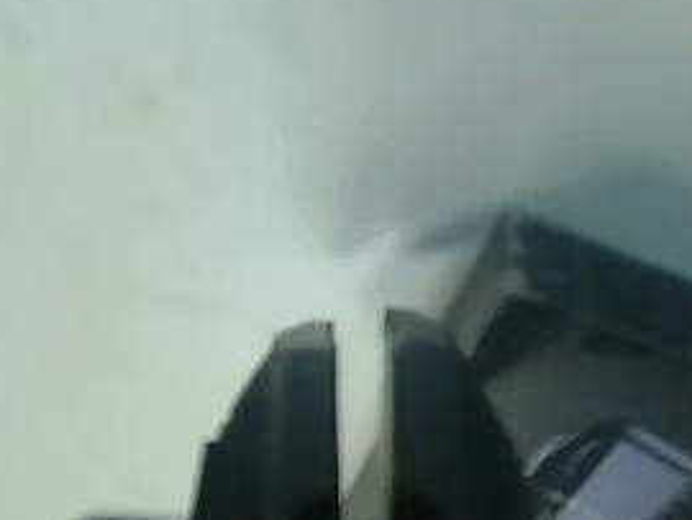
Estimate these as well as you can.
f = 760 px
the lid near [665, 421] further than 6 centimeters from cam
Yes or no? Yes
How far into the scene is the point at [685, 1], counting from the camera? 10.6 centimeters
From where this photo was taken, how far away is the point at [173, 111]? 12.5 centimeters
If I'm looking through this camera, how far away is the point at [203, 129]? 12.6 centimeters
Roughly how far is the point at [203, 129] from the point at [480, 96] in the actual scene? 4.3 centimeters
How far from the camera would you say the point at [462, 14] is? 11.2 centimeters
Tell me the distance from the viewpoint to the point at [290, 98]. 12.1 centimeters
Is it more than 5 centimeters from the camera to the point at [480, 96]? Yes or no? Yes
